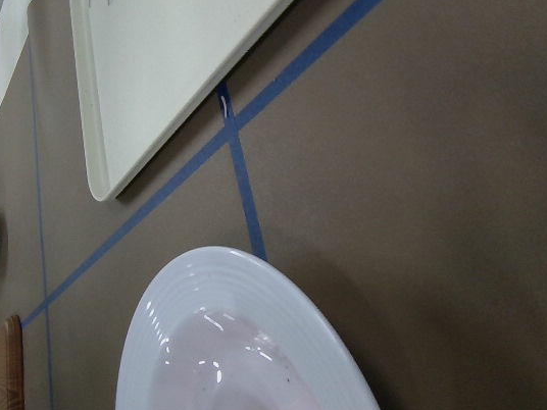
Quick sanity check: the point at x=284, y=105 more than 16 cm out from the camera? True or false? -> true
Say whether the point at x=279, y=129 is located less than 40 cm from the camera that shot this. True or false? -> true
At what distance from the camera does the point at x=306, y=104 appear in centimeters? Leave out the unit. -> 22.7
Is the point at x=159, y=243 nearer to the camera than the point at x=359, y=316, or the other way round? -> point at x=359, y=316
